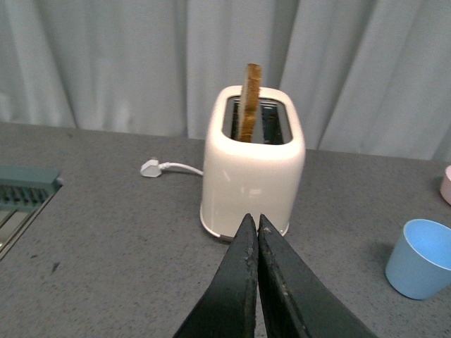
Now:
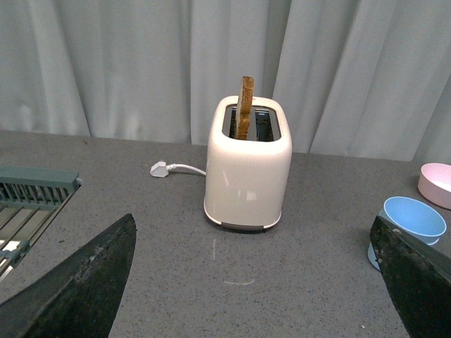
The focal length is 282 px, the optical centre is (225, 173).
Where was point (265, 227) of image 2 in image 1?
hidden
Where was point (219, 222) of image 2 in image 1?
[218, 235]
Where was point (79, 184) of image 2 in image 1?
[61, 185]
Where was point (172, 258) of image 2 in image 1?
[162, 278]
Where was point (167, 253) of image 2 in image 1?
[156, 272]
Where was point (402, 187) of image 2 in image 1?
[422, 191]
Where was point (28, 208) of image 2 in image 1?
[4, 209]
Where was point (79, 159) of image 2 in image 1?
[62, 155]
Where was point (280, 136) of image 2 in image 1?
[290, 138]
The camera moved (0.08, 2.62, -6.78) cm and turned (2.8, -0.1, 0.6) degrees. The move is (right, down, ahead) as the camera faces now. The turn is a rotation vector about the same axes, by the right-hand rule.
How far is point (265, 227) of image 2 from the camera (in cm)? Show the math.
Match in image 1: hidden, so can't triangulate
Estimated depth ~ 47.0 cm
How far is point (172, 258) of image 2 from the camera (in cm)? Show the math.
Match in image 1: (162, 278)
Lens distortion: small
With the camera's turn undone = (162, 278) rotated by (-2.8, 0.1, -0.6) degrees = (162, 295)
Shift in y = 295 - 258 = 37 px
Pixels from centre = 295 - 173 = 122 px
Depth = (focal length * move down - pixels from centre * move ahead) / shift = (282 * 2.62 - 122 * (-6.78)) / 37 = (738.84 - (-827.16)) / 37 = 1566 / 37 = 42.3 cm
